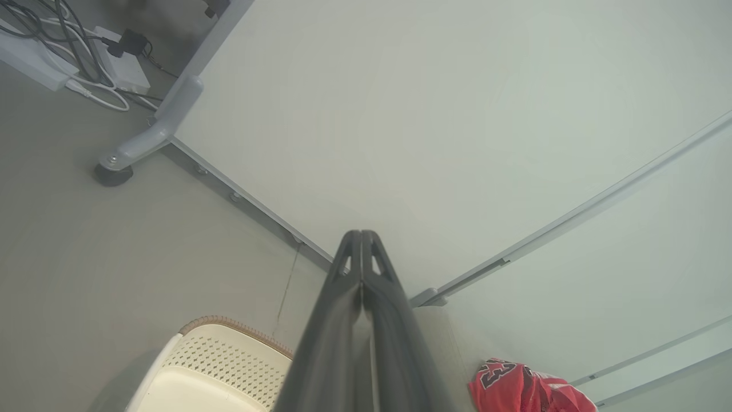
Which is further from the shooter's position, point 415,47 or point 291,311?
point 291,311

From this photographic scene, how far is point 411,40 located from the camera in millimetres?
595

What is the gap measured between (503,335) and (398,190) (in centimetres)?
88.2

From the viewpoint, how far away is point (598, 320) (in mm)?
1153

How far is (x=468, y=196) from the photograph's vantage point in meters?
0.82

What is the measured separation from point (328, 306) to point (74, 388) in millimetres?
551

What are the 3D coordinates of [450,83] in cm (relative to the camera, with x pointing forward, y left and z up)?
(64.8, -19.6, 31.5)

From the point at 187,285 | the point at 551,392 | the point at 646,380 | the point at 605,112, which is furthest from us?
the point at 646,380

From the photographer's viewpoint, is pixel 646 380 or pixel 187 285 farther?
pixel 646 380

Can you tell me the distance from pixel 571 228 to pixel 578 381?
109.9 centimetres

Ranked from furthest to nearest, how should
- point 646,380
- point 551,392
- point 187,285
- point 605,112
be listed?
point 646,380 > point 605,112 > point 187,285 > point 551,392

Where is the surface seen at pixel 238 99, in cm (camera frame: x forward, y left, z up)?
(65.3, 30.4, 28.2)

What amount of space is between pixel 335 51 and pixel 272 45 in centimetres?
13.6

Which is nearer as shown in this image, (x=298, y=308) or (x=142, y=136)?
(x=142, y=136)

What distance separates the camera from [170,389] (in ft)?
1.46

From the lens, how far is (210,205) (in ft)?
2.54

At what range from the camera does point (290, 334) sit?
2.370 feet

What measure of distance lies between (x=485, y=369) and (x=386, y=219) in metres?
0.47

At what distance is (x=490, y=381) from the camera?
524 mm

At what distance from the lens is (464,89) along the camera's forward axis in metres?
0.66

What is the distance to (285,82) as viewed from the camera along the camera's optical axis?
63.5cm

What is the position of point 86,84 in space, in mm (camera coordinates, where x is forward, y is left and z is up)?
(668, 719, 343)

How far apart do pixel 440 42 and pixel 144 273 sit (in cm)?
77.8
